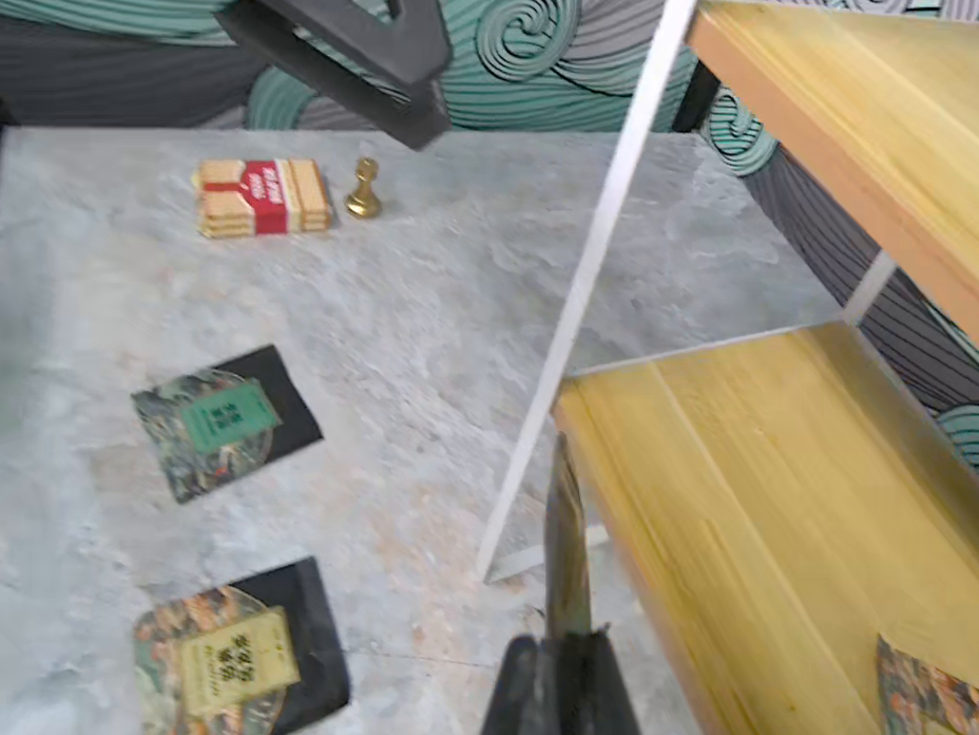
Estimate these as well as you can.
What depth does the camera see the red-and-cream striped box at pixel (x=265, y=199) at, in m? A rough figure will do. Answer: About 0.56 metres.
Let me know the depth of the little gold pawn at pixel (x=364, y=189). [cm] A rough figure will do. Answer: About 59 centimetres.
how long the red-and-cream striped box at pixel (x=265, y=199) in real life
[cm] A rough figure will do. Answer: About 10 centimetres.
